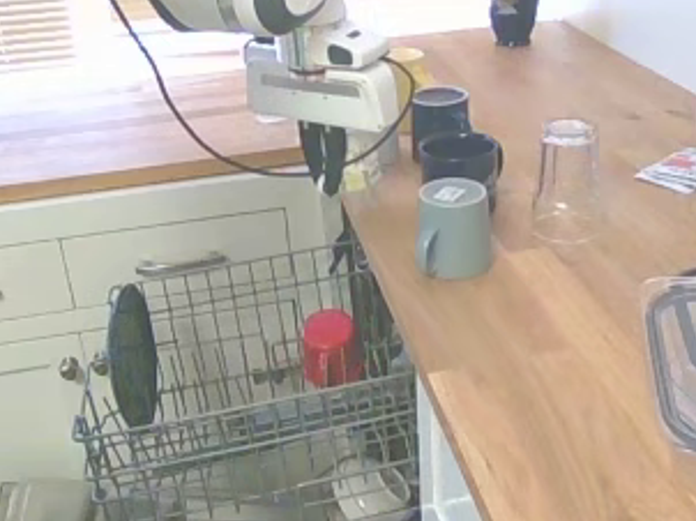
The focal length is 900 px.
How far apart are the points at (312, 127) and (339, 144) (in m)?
0.039
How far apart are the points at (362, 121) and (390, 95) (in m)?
0.043
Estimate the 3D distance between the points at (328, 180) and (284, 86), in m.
0.128
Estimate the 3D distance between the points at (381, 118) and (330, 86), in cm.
7.4
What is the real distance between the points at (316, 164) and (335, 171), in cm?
2.5
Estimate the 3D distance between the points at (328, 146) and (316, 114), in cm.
4.4
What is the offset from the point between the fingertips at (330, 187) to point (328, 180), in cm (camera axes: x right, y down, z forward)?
-0.2, -0.9, -1.9
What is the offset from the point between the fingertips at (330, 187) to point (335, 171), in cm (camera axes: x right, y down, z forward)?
0.7, -2.0, -2.4
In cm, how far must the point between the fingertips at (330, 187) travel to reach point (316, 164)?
3.8
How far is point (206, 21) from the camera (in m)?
0.947
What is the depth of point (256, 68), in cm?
108.8
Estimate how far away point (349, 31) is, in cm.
102.4
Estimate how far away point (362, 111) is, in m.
1.028
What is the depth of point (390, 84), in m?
1.025
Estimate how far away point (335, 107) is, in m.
1.047
